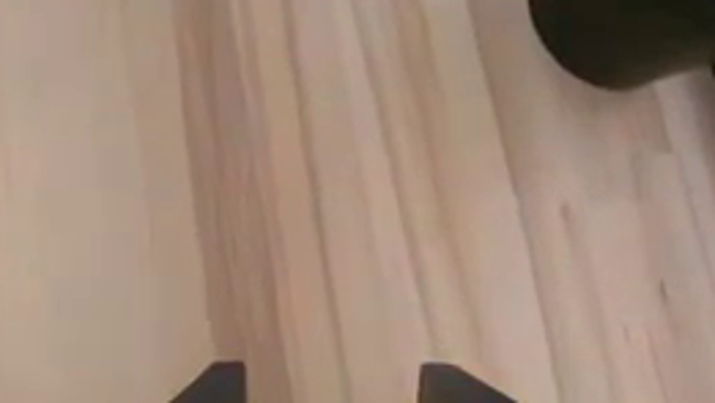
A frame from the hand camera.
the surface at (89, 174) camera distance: 33cm
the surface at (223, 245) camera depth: 34cm
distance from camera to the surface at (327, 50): 39cm
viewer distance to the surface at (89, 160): 33cm
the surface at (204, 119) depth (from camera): 36cm
